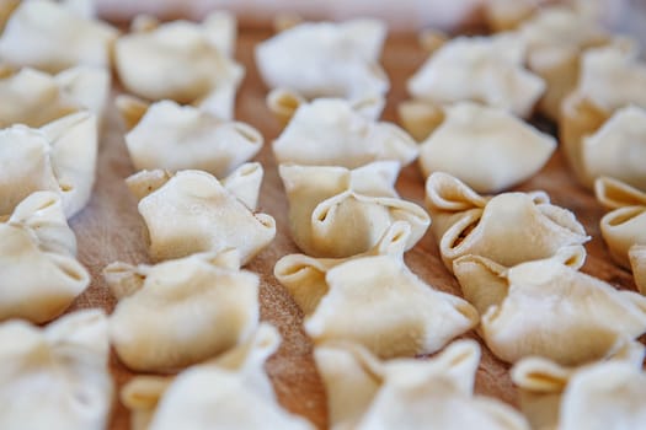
(1) Identify whichever of the spot at pixel (601, 339) and the spot at pixel (57, 109) lies farther from the camera. Reply in plain English.
Solution: The spot at pixel (57, 109), by depth.
(2) Can you tell how far the raw dumpling @ (375, 299) is from the camera? Reply in plain English.
Solution: It's roughly 276 mm from the lens.
(3) The spot at pixel (342, 295) is less than 200 mm from camera, true? True or false?
Solution: false
(4) Camera-to-spot at pixel (617, 342) range? Reply in plain English.
Solution: Depth: 274 mm.
(5) Estimate the true distance between the raw dumpling @ (375, 299) and the spot at pixel (601, 339). Reply in plain English.
Solution: I get 48 mm.
(6) Let me check the distance from the spot at pixel (342, 295) to the spot at pixel (617, 342). Reply in plain English.
Solution: roughly 58 mm
